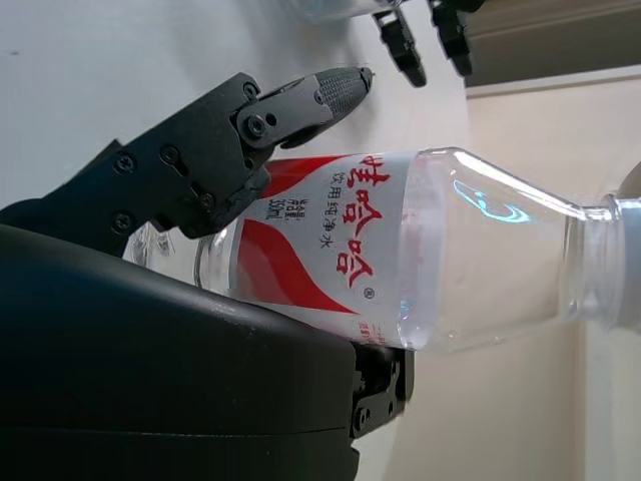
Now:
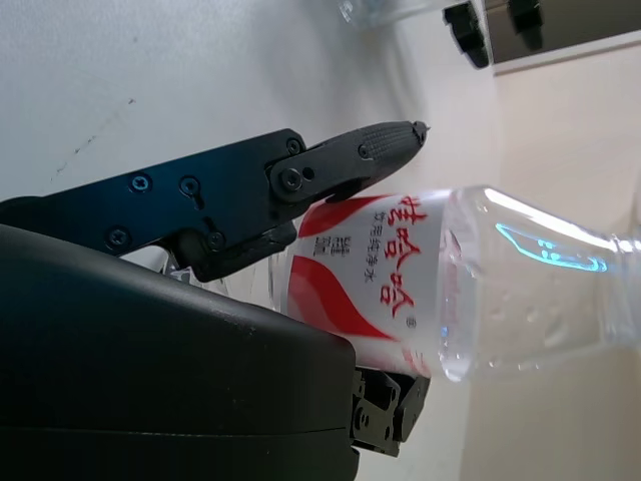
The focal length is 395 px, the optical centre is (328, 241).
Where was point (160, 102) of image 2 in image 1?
[51, 66]
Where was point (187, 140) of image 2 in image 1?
[79, 104]
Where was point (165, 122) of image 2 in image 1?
[55, 85]
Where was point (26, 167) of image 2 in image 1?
out of view
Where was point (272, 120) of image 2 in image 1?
[182, 99]
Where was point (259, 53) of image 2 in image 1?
[174, 36]
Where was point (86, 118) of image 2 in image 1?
out of view
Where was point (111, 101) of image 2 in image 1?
out of view
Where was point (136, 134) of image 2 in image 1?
[19, 91]
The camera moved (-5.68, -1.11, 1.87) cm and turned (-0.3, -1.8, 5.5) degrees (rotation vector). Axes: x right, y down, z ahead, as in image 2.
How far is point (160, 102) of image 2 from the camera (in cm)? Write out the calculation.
Same point in image 1: (51, 66)
Lens distortion: small
With the camera's turn undone = (51, 66) rotated by (0.3, 1.8, -5.5) degrees = (53, 94)
Parallax in x = 53 − 160 = -107 px
Pixels from centre = 53 − 328 = -275 px
Depth = (focal length × move right − pixels from centre × move ahead) ÷ parallax = (395 × (-5.68) − (-275) × 1.87) ÷ (-107) = (-2243.6 − (-514.25)) ÷ (-107) = -1729.35 ÷ (-107) = 16.2 cm
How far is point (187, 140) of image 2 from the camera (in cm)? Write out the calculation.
Same point in image 1: (79, 104)
Lens distortion: small
With the camera's turn undone = (79, 104) rotated by (0.3, 1.8, -5.5) degrees = (84, 128)
Parallax in x = 84 − 187 = -103 px
Pixels from centre = 84 − 328 = -244 px
Depth = (focal length × move right − pixels from centre × move ahead) ÷ parallax = (395 × (-5.68) − (-244) × 1.87) ÷ (-103) = (-2243.6 − (-456.28)) ÷ (-103) = -1787.32 ÷ (-103) = 17.4 cm
